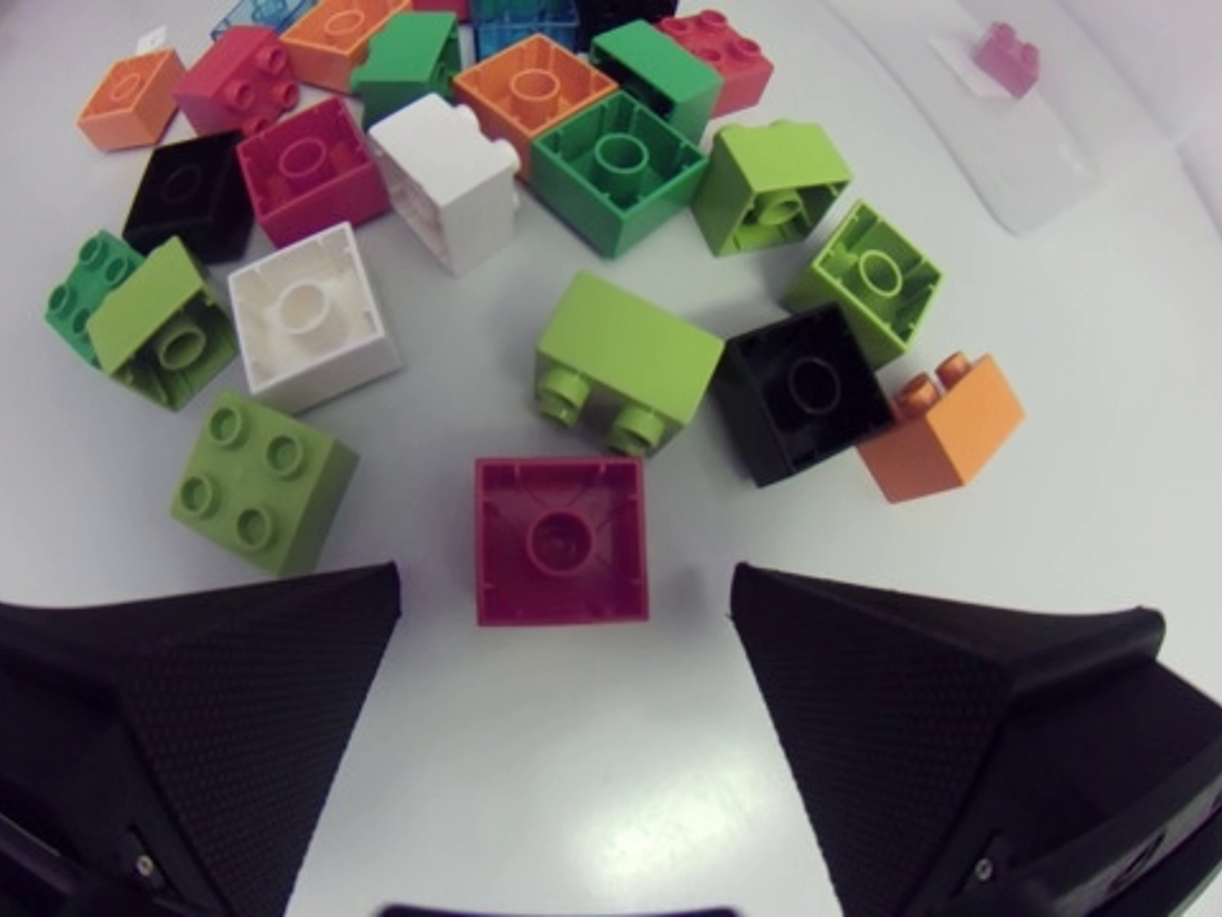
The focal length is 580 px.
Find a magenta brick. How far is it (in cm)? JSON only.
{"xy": [558, 505], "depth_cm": 11.5}
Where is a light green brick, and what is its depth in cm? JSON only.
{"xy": [627, 357], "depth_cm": 10.5}
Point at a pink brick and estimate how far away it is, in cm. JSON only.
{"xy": [235, 87], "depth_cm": 12.0}
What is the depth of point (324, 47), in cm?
13.1
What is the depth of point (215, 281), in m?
0.130
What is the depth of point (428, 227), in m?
0.137
